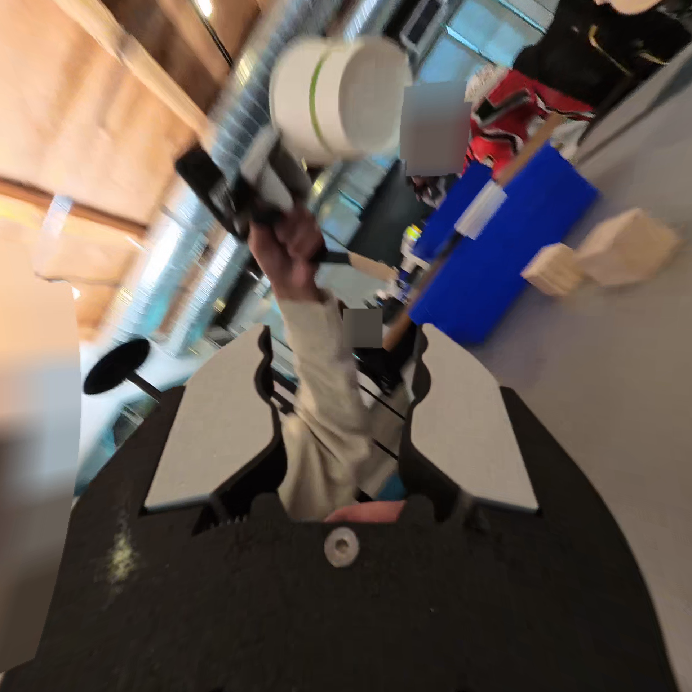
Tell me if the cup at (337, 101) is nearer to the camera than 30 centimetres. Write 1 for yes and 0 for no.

1

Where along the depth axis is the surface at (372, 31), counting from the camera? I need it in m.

~3.067 metres

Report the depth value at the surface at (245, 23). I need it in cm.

~268.2 centimetres

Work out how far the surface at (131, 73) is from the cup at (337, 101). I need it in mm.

~3188 millimetres

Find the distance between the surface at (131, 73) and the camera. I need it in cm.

~220.1 centimetres

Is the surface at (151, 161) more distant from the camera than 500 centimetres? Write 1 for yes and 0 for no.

0

